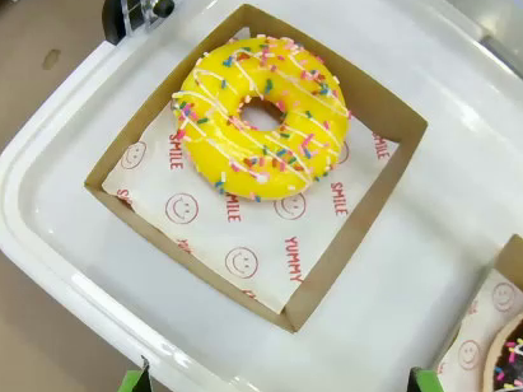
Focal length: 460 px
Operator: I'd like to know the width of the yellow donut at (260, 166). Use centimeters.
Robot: 9.2 cm
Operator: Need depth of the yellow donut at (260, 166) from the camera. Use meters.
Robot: 0.226 m
